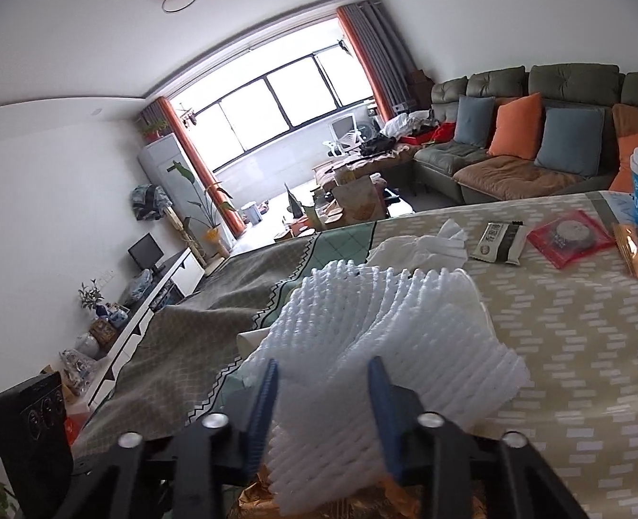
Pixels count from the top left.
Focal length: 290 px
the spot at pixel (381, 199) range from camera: 1.2m
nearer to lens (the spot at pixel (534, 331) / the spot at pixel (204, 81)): The spot at pixel (534, 331)
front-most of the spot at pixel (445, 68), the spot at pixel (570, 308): The spot at pixel (570, 308)
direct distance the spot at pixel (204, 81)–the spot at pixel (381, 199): 3.8m
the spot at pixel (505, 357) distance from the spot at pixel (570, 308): 0.1m
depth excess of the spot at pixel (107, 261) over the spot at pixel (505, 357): 2.0m
